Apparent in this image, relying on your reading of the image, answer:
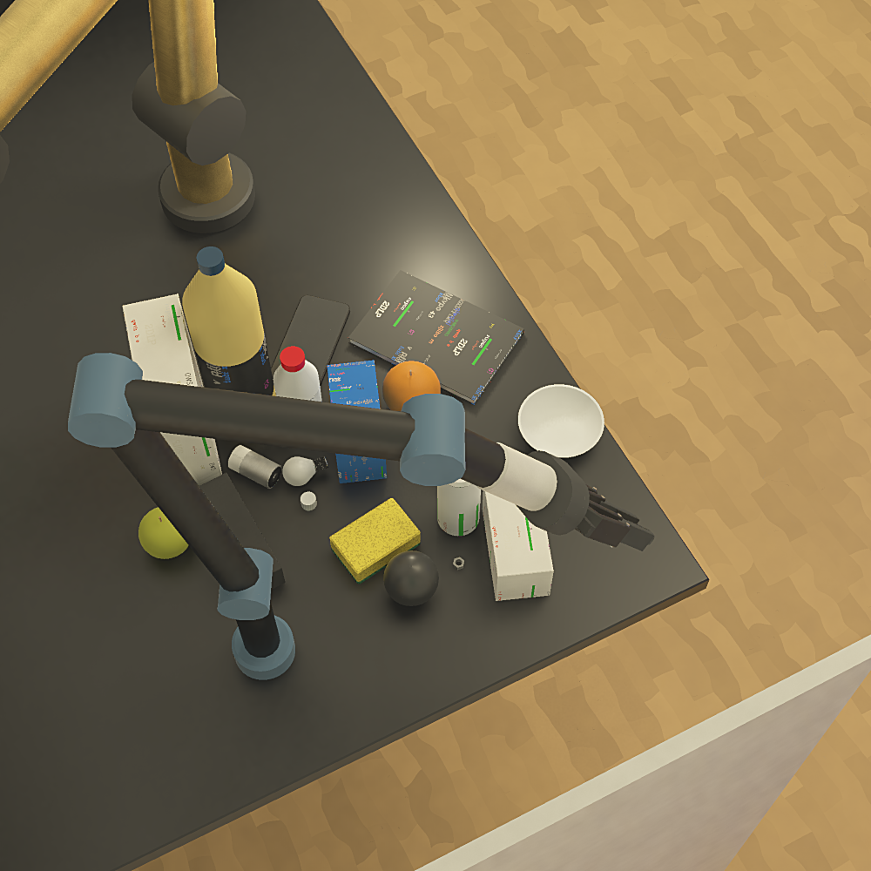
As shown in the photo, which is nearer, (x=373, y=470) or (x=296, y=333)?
(x=373, y=470)

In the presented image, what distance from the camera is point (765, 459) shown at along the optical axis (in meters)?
2.673

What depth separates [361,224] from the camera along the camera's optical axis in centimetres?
195.8

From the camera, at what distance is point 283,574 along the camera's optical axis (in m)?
1.667

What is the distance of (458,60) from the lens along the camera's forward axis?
325.6cm

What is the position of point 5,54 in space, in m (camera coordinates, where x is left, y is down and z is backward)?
(0.471, -0.418, -1.478)

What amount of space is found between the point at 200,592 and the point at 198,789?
24.5cm

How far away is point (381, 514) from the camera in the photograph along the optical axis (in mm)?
1672

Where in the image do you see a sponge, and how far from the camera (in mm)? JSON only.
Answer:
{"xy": [374, 540], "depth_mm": 1653}

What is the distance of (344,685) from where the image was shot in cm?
159.1

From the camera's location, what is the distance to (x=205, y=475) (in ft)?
5.584

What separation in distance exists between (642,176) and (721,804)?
1784mm

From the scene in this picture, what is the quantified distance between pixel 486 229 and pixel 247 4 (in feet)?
3.021

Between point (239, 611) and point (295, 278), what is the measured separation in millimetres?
623

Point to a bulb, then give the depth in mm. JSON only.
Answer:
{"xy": [302, 469], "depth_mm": 1705}

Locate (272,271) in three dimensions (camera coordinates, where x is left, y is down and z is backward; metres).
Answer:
(0.232, -0.233, -1.913)

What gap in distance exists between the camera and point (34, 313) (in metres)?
1.877

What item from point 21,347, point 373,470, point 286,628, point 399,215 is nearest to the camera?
point 286,628

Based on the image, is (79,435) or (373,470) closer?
(79,435)
